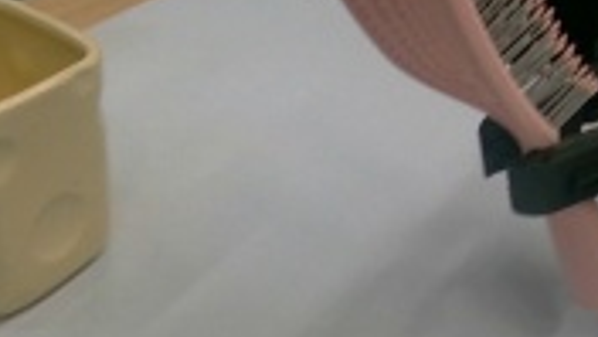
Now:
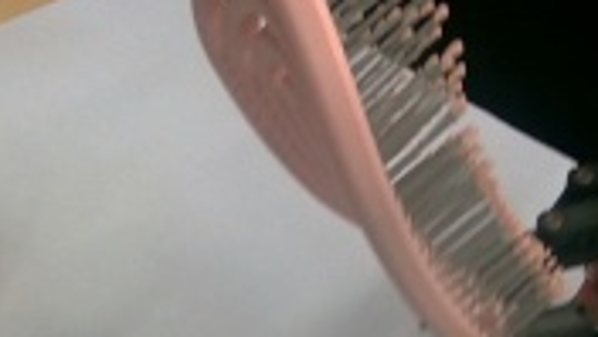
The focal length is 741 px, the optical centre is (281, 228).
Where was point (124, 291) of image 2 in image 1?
[219, 222]
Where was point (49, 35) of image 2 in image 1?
[127, 35]
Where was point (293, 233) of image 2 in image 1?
[360, 172]
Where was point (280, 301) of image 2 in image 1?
[355, 223]
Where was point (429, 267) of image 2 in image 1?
[487, 54]
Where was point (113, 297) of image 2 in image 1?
[211, 227]
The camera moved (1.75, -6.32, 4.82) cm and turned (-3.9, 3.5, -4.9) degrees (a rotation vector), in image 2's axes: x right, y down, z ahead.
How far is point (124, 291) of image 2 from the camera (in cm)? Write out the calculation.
In image 1: (219, 222)
Lens distortion: small
Corrected for the turn = (219, 222) rotated by (3.9, -3.5, 4.9) degrees = (176, 164)
Shift in y = 164 - 291 = -127 px
Pixels from centre = 164 - 228 = -64 px
Depth = (focal length · move down - pixels from centre · move ahead) / shift = (741 · (-6.32) - (-64) · 4.82) / (-127) = (-4683.12 - (-308.48)) / (-127) = -4374.64 / (-127) = 34.4 cm
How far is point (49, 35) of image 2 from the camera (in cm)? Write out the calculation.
In image 1: (127, 35)
Lens distortion: small
Corrected for the turn = (127, 35) rotated by (3.9, -3.5, 4.9) degrees = (95, -38)
Shift in y = -38 - 35 = -73 px
Pixels from centre = -38 - 228 = -266 px
Depth = (focal length · move down - pixels from centre · move ahead) / shift = (741 · (-6.32) - (-266) · 4.82) / (-73) = (-4683.12 - (-1282.12)) / (-73) = -3401 / (-73) = 46.6 cm
